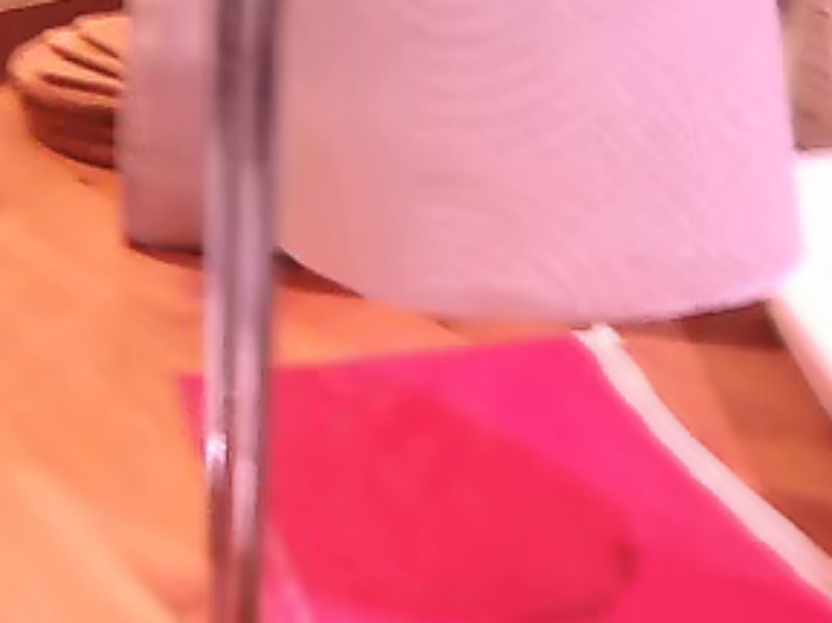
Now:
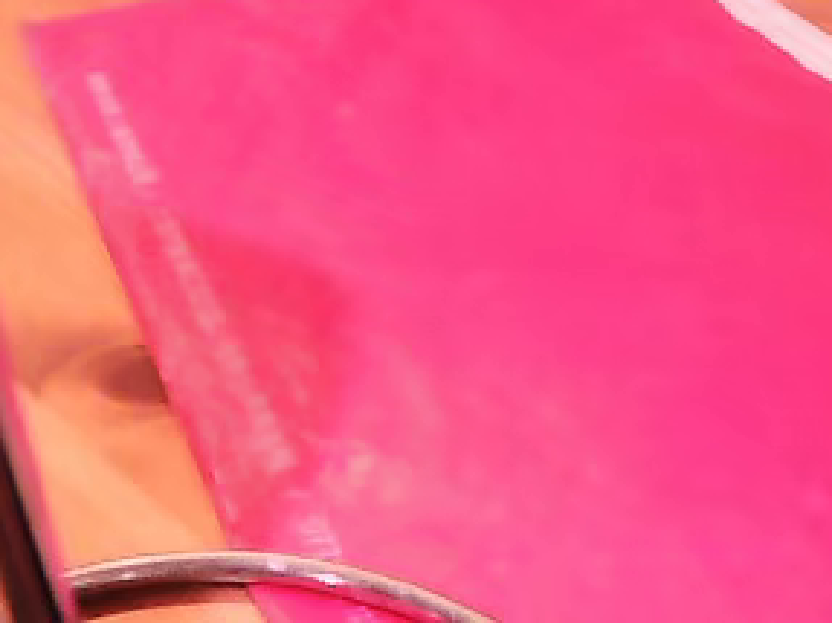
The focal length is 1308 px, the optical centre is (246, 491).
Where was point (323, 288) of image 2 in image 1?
[366, 582]
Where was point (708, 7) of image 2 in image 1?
[639, 425]
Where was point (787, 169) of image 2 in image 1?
[669, 545]
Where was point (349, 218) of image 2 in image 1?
[386, 539]
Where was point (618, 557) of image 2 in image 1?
out of view
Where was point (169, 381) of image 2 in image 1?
out of view
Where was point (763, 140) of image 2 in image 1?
[658, 523]
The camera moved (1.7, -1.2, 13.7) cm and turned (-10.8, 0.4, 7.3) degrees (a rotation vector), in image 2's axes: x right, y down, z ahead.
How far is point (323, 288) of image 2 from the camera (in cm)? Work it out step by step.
Match in image 1: (366, 582)
Lens distortion: small
Corrected for the turn = (366, 582) rotated by (10.8, -0.4, -7.3) degrees = (352, 320)
Parallax in y = 320 − 288 = 32 px
Pixels from centre = 320 − 491 = -171 px
Depth = (focal length × move down − pixels from centre × move ahead) / parallax = (1308 × (-1.2) − (-171) × 13.7) / 32 = (-1569.6 − (-2342.7)) / 32 = 773.1 / 32 = 24.2 cm
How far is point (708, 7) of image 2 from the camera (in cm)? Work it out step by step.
Match in image 1: (639, 425)
Lens distortion: small
Corrected for the turn = (639, 425) rotated by (10.8, -0.4, -7.3) degrees = (613, 122)
Parallax in y = 122 − 7 = 115 px
Pixels from centre = 122 − 491 = -369 px
Depth = (focal length × move down − pixels from centre × move ahead) / parallax = (1308 × (-1.2) − (-369) × 13.7) / 115 = (-1569.6 − (-5055.3)) / 115 = 3485.7 / 115 = 30.3 cm
